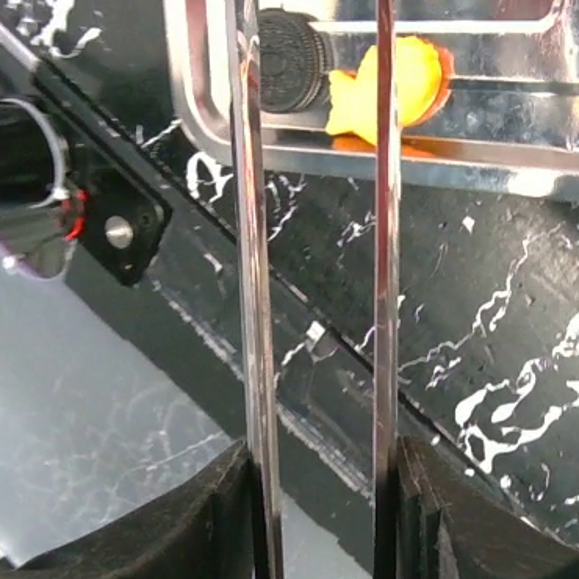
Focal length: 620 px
> Looking from the camera, where would a wedge on the black round biscuit at x=285, y=72 stop it from drifting sideways into the orange sweet at x=415, y=79, right or left?
right
> From the viewpoint of someone looking back toward the camera, is the orange sweet at x=415, y=79 on their right or left?
left
